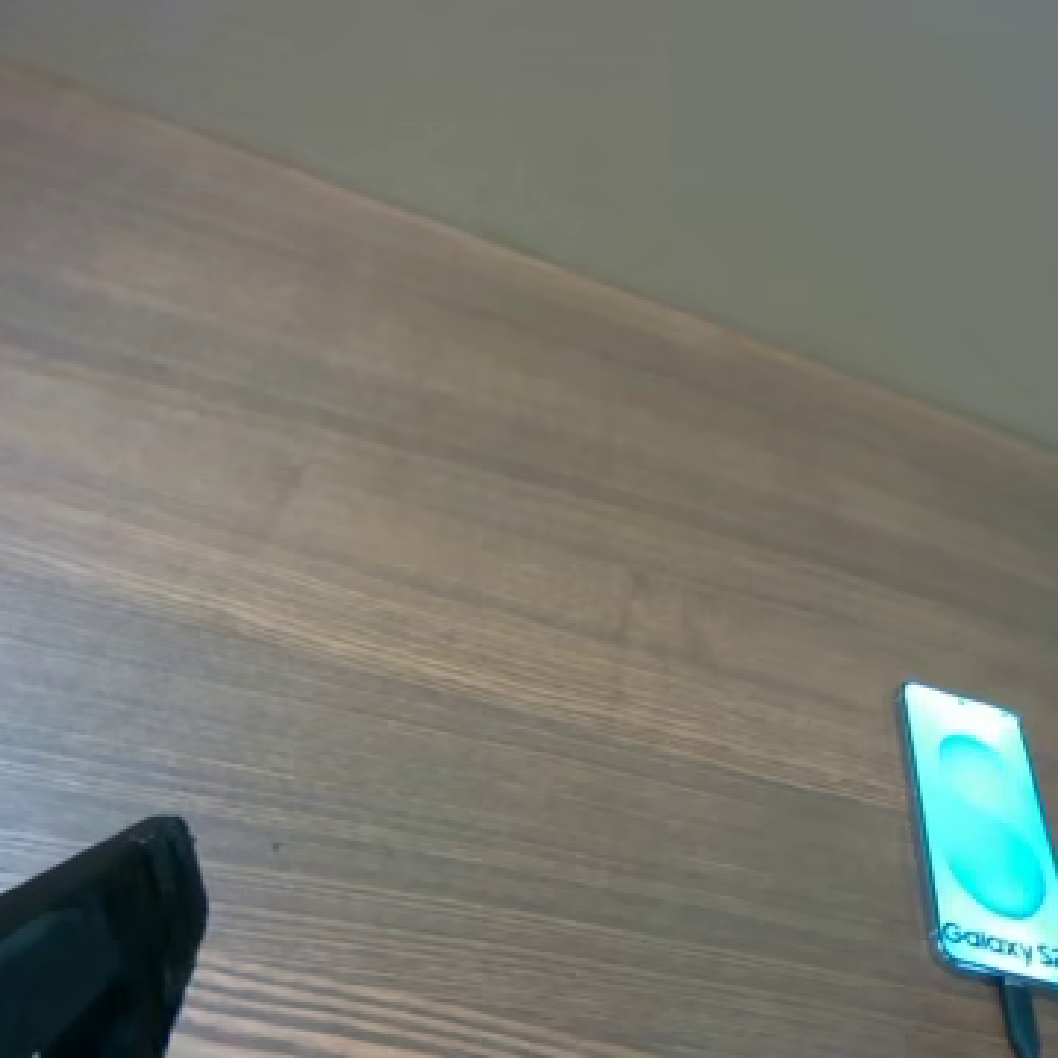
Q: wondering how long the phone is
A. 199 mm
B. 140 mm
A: B.
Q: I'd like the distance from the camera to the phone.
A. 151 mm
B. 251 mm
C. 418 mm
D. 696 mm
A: C.
